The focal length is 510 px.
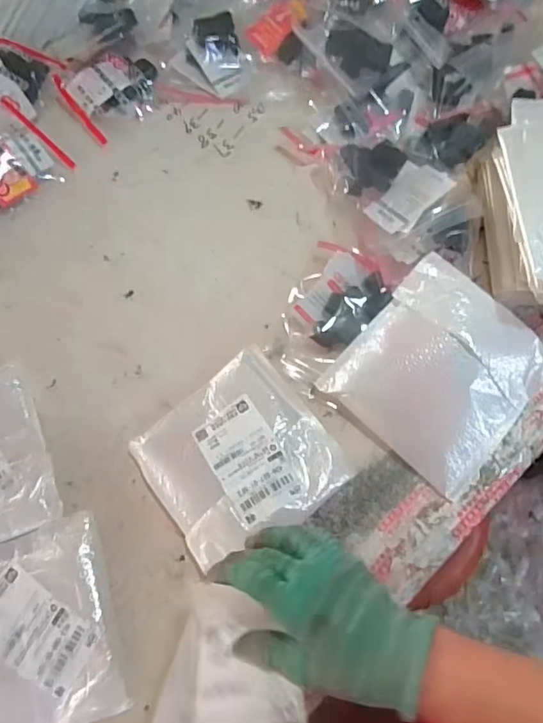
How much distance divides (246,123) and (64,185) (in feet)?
0.889

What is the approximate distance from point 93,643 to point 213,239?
0.482 metres

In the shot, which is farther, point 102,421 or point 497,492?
point 102,421

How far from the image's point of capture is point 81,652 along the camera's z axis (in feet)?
1.640

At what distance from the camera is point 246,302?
64.9 centimetres

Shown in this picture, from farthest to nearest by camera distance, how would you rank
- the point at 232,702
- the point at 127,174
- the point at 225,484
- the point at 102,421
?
the point at 127,174
the point at 102,421
the point at 225,484
the point at 232,702

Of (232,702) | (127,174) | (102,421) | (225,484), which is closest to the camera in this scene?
(232,702)

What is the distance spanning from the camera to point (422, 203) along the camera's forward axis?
622 millimetres

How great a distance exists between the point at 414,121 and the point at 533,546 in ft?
3.606

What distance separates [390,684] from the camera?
1.055 feet

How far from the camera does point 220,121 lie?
73.9cm

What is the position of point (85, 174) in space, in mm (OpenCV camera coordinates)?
(-260, -261, 715)

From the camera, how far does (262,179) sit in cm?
70.8

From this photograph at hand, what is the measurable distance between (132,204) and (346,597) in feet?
1.862

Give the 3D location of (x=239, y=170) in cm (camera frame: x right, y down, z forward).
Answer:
(-4.5, -26.7, 71.6)

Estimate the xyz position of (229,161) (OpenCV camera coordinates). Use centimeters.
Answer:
(-5.9, -28.2, 72.1)

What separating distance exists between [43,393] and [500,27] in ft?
2.522

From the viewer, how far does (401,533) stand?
1.765 feet

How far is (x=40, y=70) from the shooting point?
0.745 metres

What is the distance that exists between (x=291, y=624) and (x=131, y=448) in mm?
306

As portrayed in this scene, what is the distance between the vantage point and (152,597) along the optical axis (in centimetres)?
53.9

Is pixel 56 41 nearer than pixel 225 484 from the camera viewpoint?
No

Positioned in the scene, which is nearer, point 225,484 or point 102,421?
point 225,484
